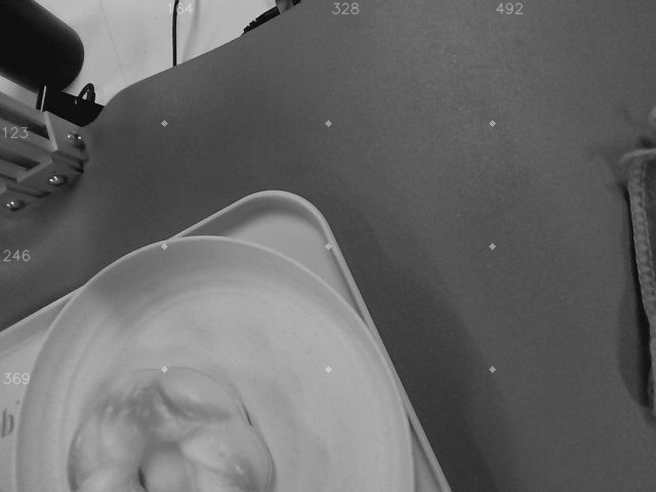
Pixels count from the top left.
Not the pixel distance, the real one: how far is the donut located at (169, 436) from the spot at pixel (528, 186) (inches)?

Approximately 7.7 in

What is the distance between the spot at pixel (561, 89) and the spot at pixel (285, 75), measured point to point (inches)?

Approximately 5.5 in

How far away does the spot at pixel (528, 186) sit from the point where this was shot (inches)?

Approximately 8.6 in

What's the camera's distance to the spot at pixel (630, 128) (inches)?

Approximately 8.3 in

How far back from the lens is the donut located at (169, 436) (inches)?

Approximately 8.1 in

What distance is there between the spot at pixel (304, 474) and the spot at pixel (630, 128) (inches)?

Approximately 8.4 in

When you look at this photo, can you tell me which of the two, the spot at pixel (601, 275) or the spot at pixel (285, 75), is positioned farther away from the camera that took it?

The spot at pixel (285, 75)

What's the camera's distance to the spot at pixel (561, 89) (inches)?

Approximately 8.7 in

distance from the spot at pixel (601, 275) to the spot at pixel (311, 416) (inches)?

Approximately 5.6 in

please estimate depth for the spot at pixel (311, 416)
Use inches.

Approximately 8.5 in

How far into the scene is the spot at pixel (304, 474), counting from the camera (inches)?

Approximately 8.4 in

